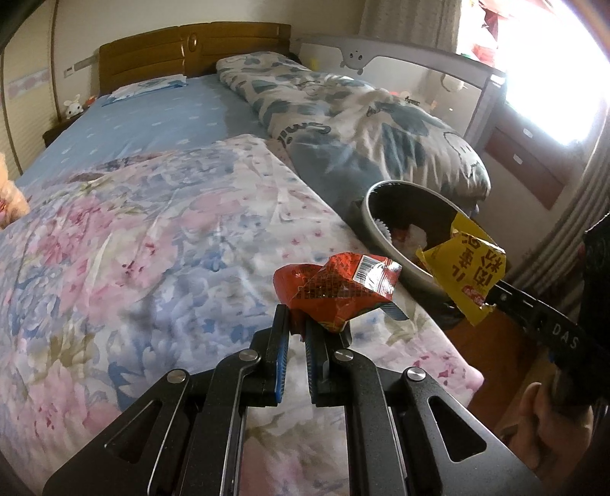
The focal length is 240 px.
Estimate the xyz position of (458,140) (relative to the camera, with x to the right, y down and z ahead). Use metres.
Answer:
(0.440, -0.295, 0.466)

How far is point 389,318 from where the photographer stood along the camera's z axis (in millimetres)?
187

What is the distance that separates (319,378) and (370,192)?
26.3 centimetres

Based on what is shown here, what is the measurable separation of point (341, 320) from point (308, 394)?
8.6 cm

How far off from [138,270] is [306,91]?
0.93m

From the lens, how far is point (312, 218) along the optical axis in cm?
26.2

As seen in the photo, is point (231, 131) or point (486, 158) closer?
point (231, 131)

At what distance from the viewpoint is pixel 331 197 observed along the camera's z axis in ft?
1.18

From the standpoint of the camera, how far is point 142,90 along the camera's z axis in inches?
44.37

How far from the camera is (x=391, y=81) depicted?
2.848 feet

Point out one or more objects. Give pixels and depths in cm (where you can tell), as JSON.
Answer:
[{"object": "bin", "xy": [371, 221], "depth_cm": 24.7}, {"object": "floral bedspread", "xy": [151, 244], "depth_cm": 21.6}, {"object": "wooden headboard", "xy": [190, 50]}, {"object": "crumpled red snack wrapper", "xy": [337, 293], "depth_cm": 9.6}, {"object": "rolled blue-and-white quilt", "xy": [362, 126], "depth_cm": 43.9}]

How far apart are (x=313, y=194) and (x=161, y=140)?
0.57 meters

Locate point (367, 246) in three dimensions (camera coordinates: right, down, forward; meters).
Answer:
(0.077, -0.005, 0.241)

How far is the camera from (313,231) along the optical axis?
0.815ft

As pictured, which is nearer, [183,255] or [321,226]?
[183,255]

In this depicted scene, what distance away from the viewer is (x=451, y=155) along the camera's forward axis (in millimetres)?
415

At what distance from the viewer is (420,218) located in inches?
13.81

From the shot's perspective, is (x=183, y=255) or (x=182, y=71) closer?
(x=183, y=255)
